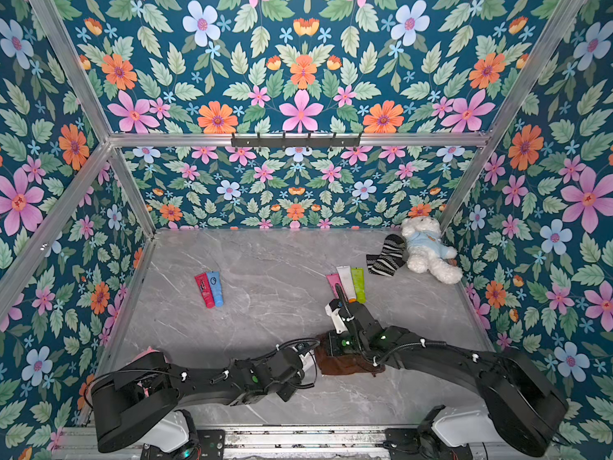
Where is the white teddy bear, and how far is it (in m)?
(427, 252), 1.046 m
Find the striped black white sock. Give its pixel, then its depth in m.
(394, 254), 1.118 m
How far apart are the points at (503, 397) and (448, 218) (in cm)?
89.4
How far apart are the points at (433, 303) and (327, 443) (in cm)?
56.4
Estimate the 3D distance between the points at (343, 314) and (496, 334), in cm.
60.7
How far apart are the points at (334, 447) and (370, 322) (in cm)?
34.3
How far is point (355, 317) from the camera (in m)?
0.68
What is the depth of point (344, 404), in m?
0.82
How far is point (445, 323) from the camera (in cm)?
97.7
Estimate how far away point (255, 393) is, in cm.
61.1
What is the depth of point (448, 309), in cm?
99.7
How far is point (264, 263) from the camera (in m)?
1.12
